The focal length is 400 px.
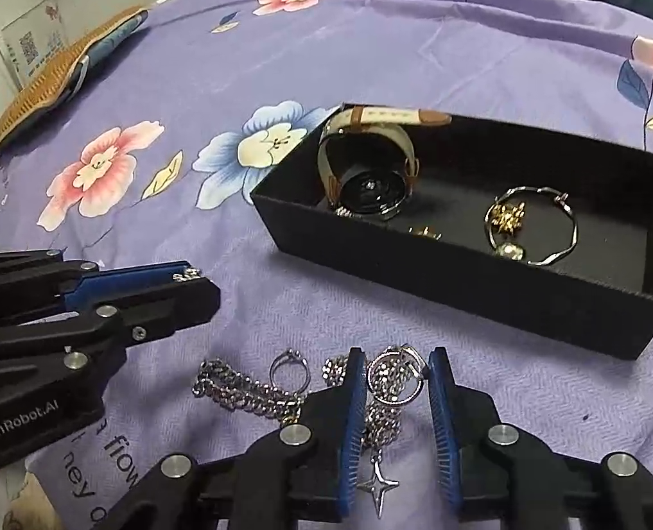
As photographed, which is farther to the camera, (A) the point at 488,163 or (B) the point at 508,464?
(A) the point at 488,163

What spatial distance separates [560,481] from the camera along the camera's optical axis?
0.190 ft

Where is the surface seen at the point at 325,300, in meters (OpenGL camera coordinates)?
(0.000, -0.017, -0.192)

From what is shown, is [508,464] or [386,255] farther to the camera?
[386,255]

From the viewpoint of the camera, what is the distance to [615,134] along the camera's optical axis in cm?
20.2

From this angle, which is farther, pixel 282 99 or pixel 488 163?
pixel 282 99

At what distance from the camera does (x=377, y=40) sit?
381 millimetres

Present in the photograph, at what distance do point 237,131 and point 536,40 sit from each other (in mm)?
304

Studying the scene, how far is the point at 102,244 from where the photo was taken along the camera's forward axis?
27.4 cm

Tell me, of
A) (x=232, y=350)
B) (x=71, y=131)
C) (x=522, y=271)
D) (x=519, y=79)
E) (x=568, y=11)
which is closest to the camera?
(x=522, y=271)

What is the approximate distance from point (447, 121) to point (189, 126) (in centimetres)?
27.3

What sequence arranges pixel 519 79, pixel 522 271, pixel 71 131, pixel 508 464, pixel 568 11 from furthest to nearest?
pixel 71 131 → pixel 568 11 → pixel 519 79 → pixel 522 271 → pixel 508 464

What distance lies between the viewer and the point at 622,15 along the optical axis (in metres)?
0.283

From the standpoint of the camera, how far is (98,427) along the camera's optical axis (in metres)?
0.178

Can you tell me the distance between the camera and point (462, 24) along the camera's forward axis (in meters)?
0.362

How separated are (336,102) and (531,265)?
0.249 m

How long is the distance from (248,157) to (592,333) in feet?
0.852

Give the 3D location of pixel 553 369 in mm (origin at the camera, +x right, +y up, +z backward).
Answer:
(88, -42, -134)

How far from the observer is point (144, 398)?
7.21 inches

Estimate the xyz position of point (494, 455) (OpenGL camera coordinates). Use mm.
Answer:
(34, -41, -70)

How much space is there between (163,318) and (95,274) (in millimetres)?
41

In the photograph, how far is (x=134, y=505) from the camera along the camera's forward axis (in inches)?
2.33
